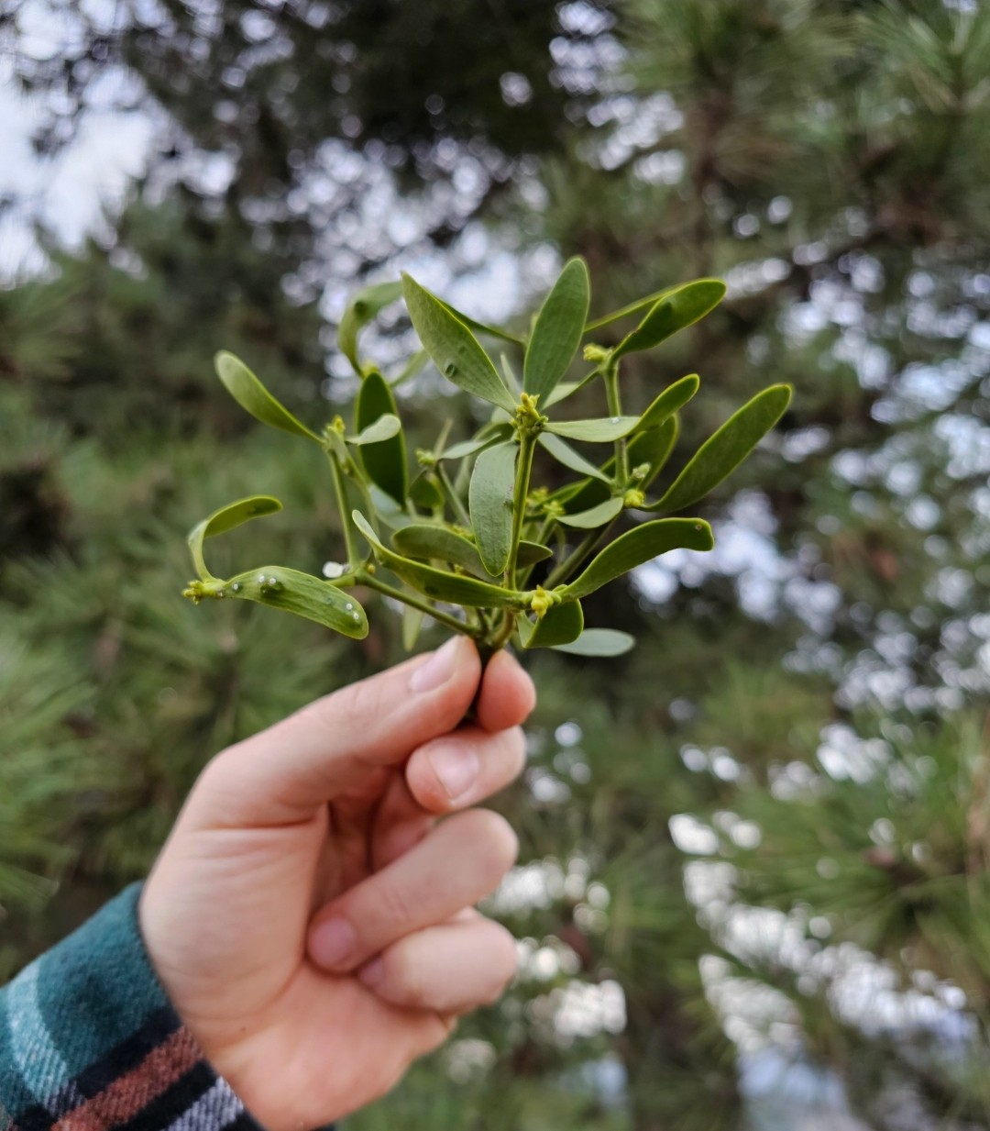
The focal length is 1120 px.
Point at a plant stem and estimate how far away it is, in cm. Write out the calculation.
Pixel: (519, 499)
Opposite edges: (510, 630), (528, 428)
Apparent size = sqrt((528 - 510)^2 + (630 - 428)^2) = 203 px
Physical size ≈ 3.8 cm
Distance from the camera = focal length * physical size / apparent size = 1120 * 3.8 / 203 = 21.0 cm
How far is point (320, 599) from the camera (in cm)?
21.1
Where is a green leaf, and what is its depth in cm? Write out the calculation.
Pixel: (440, 578)
Opposite edges: (354, 522), (521, 607)
Apparent size = sqrt((521 - 354)^2 + (607 - 522)^2) = 187 px
Physical size ≈ 3.5 cm
Distance from the camera = focal length * physical size / apparent size = 1120 * 3.5 / 187 = 21.0 cm
